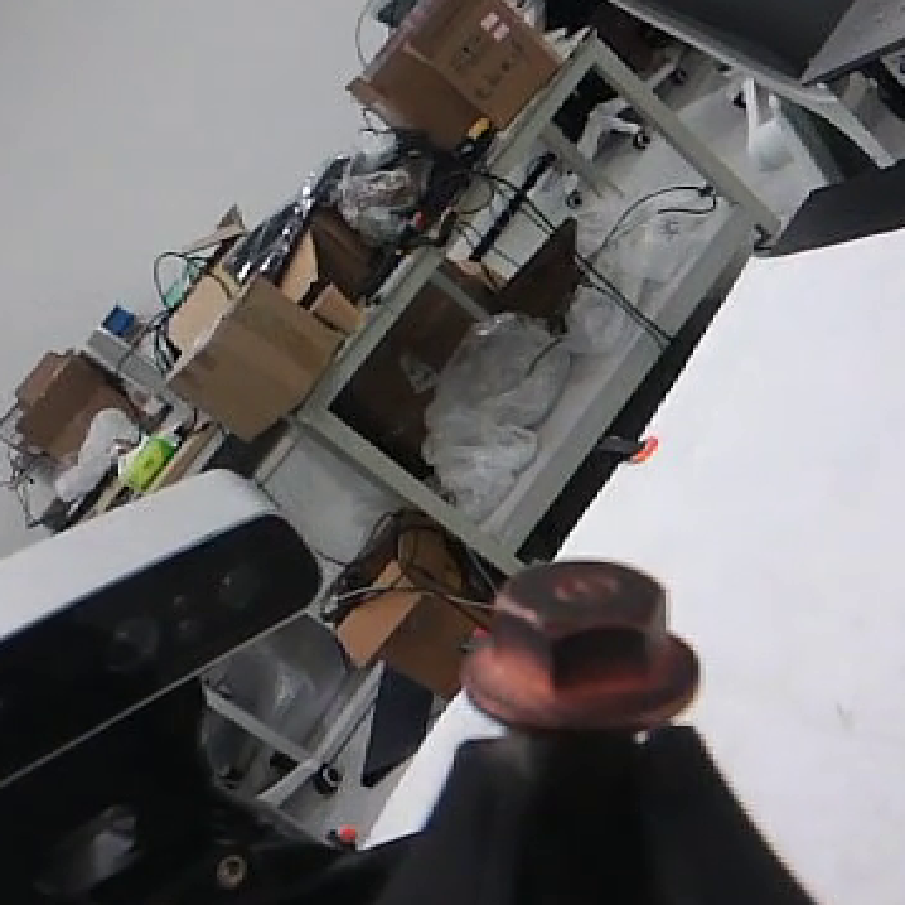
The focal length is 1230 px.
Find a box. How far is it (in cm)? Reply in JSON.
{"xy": [465, 59], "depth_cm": 226.2}
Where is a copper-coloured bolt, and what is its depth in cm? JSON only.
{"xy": [583, 651], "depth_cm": 9.5}
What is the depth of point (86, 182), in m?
3.464
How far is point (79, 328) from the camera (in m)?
3.502
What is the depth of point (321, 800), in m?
2.616
